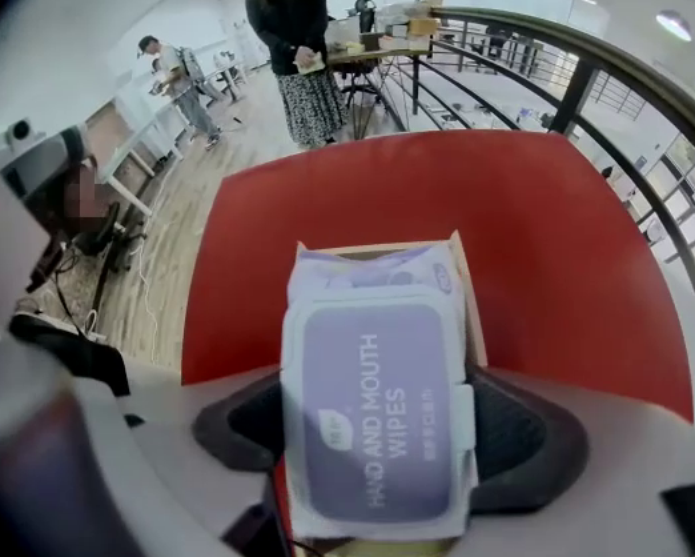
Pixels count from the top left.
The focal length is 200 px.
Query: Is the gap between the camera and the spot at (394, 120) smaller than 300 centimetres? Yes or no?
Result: yes
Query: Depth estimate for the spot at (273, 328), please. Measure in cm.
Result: The depth of the spot at (273, 328) is 22.7 centimetres.
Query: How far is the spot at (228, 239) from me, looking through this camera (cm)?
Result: Seen from the camera, the spot at (228, 239) lies at a depth of 29.8 centimetres.
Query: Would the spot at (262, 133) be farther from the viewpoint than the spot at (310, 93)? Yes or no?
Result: yes
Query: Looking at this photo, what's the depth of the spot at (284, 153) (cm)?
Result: The distance between the lens and the spot at (284, 153) is 172.8 centimetres.
